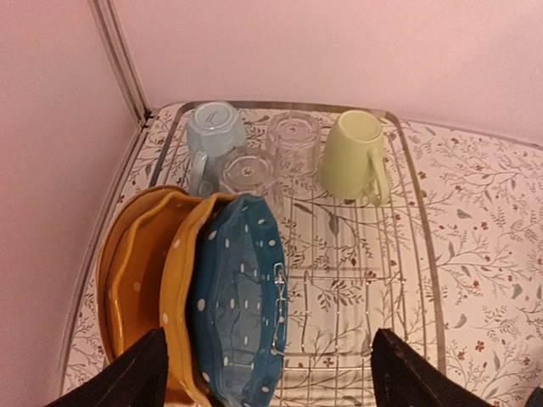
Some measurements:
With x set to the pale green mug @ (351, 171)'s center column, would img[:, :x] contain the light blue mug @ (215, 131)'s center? Yes.
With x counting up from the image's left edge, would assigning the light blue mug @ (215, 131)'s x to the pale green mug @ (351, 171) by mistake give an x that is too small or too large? Too small.
